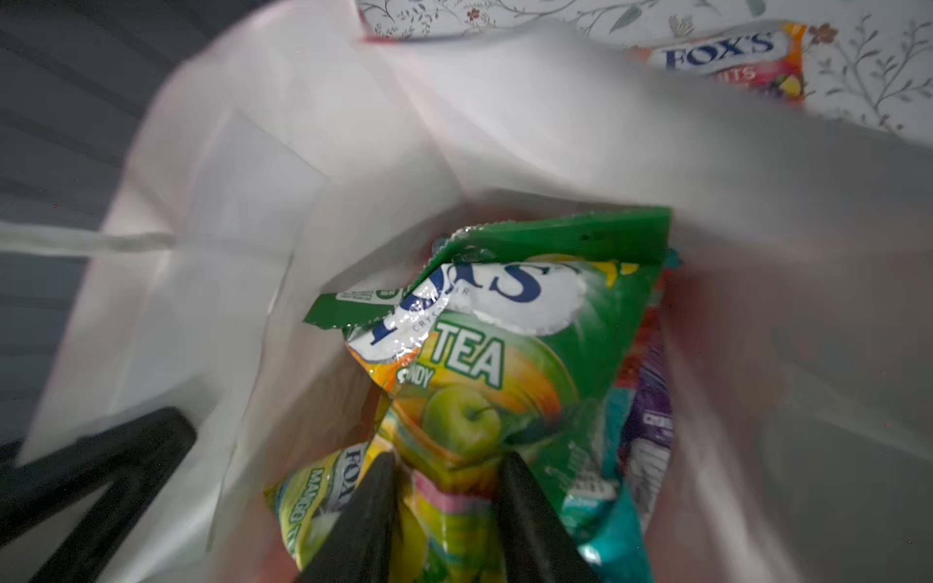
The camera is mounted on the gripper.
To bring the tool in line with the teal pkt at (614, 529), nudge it right.
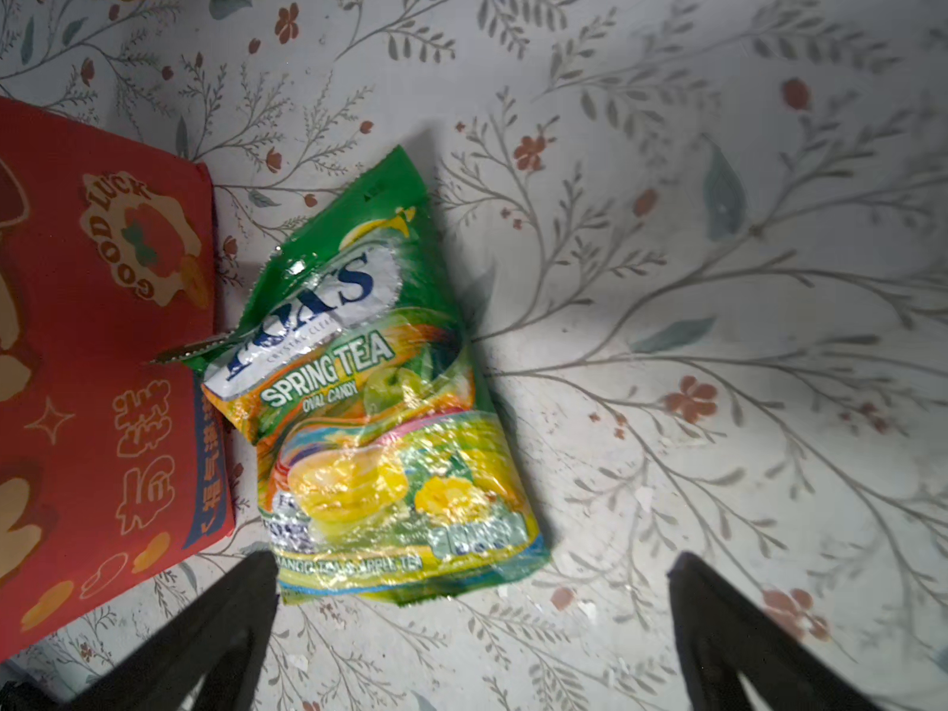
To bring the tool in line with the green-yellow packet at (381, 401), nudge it left.
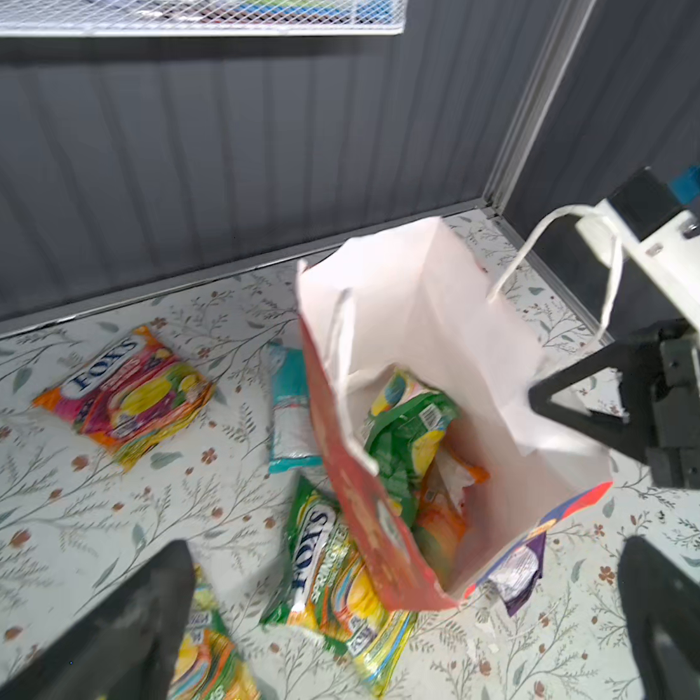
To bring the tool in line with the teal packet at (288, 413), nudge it left.
